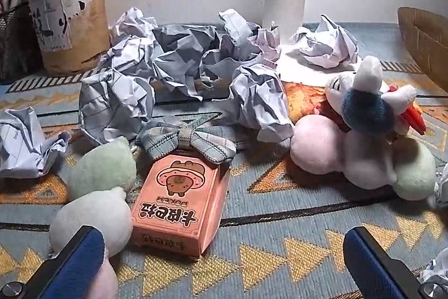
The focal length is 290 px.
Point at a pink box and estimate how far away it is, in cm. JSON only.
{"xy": [178, 207], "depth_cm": 15.0}
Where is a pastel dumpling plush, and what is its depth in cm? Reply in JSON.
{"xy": [90, 207], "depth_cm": 12.9}
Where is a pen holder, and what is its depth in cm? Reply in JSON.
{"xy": [69, 21], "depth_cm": 26.5}
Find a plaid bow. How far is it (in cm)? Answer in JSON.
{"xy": [185, 145], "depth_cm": 18.8}
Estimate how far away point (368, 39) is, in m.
0.396
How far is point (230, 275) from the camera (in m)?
0.142
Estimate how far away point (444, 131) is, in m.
0.237
